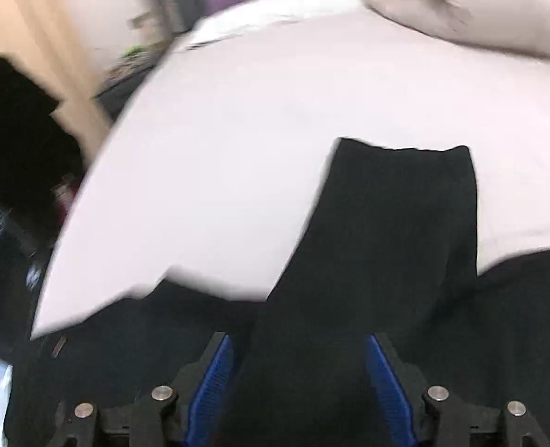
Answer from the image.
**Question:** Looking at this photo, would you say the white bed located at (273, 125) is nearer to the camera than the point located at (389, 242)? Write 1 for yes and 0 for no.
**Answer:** 0

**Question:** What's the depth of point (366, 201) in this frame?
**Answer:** 11.1 inches

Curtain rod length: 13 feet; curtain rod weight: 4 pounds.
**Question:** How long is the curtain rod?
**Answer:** The curtain rod is 13 feet long.

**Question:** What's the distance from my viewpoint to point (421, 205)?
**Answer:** 10.2 inches

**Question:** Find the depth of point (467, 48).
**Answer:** 22.7 inches

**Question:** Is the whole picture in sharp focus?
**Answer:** No, the picture looks soft, and the background is blurry.

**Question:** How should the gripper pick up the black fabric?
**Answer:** Pinch a raised fold and lift gently.

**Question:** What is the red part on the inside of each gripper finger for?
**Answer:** Those parts are blue, not red.

